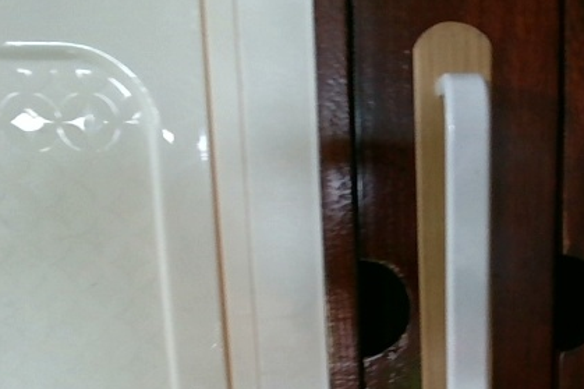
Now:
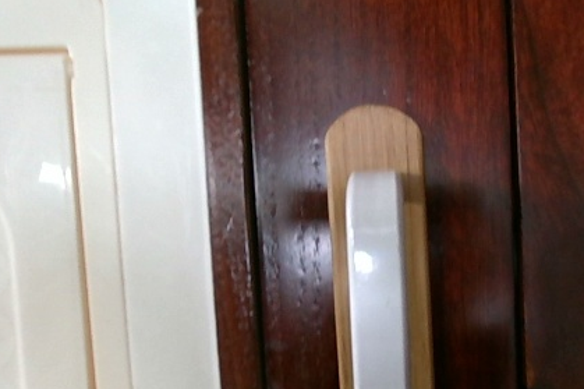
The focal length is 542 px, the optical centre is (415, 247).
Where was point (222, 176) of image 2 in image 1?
[329, 76]
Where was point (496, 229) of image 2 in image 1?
[545, 127]
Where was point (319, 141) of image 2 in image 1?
[409, 51]
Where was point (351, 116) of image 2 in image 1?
[436, 30]
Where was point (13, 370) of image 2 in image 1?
[151, 233]
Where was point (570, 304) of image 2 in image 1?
out of view
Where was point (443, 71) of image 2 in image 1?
out of view
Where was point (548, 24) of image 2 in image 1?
out of view
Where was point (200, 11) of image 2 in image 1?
out of view
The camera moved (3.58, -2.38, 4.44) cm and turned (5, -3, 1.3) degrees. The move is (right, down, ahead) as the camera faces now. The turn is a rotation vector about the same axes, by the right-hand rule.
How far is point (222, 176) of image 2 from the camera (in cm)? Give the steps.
Match in image 1: (329, 76)
Lens distortion: small
Corrected for the turn = (329, 76) rotated by (-5, 3, -1.3) degrees = (356, 129)
Parallax in x = 356 - 222 = 134 px
Pixels from centre = 356 - 415 = -59 px
Depth = (focal length * move right - pixels from centre * move ahead) / parallax = (542 * 3.58 - (-59) * 4.44) / 134 = (1940.36 - (-261.96)) / 134 = 2202.32 / 134 = 16.4 cm
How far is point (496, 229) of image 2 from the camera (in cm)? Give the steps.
Match in image 1: (545, 127)
Lens distortion: small
Corrected for the turn = (545, 127) rotated by (-5, 3, -1.3) degrees = (571, 171)
Parallax in x = 571 - 496 = 75 px
Pixels from centre = 571 - 415 = 156 px
Depth = (focal length * move right - pixels from centre * move ahead) / parallax = (542 * 3.58 - 156 * 4.44) / 75 = (1940.36 - 692.64) / 75 = 1247.72 / 75 = 16.6 cm
